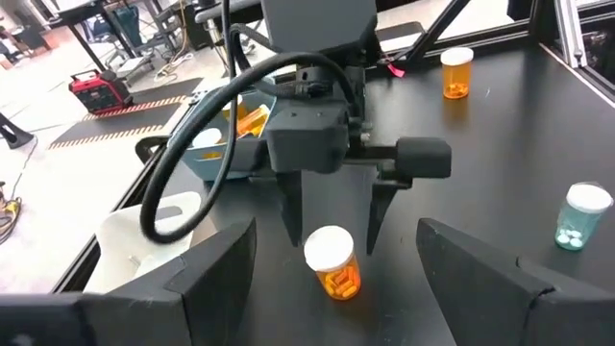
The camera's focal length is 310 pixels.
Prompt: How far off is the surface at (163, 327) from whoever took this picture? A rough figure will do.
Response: 51 mm

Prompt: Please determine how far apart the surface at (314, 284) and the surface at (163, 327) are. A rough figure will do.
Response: 292 mm

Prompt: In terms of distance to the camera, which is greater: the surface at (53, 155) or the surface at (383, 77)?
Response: The surface at (53, 155)

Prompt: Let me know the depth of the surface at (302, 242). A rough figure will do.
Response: 372 mm

